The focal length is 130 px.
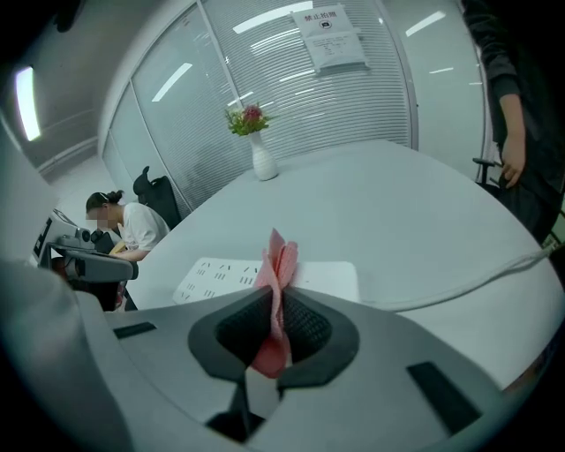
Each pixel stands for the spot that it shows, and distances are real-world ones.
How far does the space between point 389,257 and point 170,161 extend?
1.856m

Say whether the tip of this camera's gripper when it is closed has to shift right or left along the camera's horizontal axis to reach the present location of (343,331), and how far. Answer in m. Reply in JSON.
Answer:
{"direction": "right", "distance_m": 0.036}

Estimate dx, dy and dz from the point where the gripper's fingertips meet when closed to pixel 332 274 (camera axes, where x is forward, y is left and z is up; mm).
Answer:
(16, -60, 2)

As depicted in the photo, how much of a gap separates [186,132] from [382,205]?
152.7 cm

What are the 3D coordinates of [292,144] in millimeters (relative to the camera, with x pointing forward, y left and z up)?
(862, -96, 560)

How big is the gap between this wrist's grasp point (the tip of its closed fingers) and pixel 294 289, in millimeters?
21

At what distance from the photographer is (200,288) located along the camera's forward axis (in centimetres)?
15.1

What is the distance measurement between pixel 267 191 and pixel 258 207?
11.2 centimetres

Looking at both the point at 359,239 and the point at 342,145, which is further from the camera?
the point at 342,145

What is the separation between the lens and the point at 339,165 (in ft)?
1.436

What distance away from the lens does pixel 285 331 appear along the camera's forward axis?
0.094m

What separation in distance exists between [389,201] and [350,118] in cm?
83.4

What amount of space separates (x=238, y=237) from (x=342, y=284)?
217mm

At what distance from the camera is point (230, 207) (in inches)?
16.97

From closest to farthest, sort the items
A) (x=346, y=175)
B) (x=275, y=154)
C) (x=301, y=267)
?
(x=301, y=267) < (x=346, y=175) < (x=275, y=154)

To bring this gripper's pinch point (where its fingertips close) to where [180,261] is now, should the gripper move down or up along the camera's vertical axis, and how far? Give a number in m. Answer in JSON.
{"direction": "down", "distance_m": 0.039}

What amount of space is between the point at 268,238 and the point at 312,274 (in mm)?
119

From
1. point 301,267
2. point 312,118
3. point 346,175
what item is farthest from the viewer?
point 312,118

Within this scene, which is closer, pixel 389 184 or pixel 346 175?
pixel 389 184

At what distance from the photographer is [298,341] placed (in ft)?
0.252

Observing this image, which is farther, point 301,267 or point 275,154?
point 275,154

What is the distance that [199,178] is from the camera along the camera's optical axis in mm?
1237

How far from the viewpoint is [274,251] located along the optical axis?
0.116m

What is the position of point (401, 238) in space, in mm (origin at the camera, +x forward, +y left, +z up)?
(139, -162, -21)

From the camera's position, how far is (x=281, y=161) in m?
0.866

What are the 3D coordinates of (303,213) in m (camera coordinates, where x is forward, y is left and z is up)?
(0.263, -0.048, 0.020)

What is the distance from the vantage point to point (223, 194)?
2.092 ft
